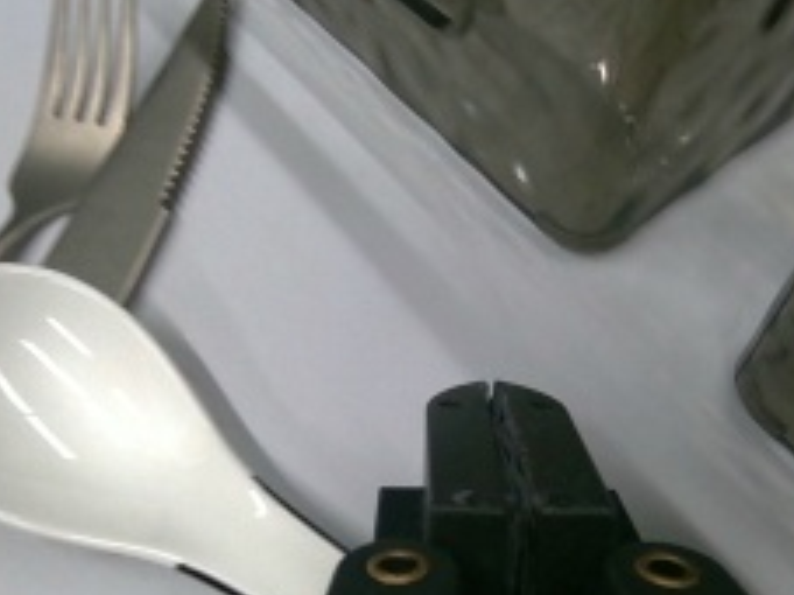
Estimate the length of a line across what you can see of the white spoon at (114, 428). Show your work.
Physical span ≈ 3.7 cm
Edge pixels: (75, 540), (148, 336)
Apparent span = √((148 - 75)² + (540 - 336)²) = 217 px
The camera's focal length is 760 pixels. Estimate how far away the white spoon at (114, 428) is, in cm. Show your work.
Distance = focal length × physical span / apparent span = 760 × 3.7 / 217 = 13.0 cm
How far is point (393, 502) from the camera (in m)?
0.086
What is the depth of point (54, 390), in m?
0.135
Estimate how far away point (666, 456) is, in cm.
13.1
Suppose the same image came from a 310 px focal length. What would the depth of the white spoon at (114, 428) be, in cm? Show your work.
Distance = focal length × physical span / apparent span = 310 × 3.7 / 217 = 5.3 cm
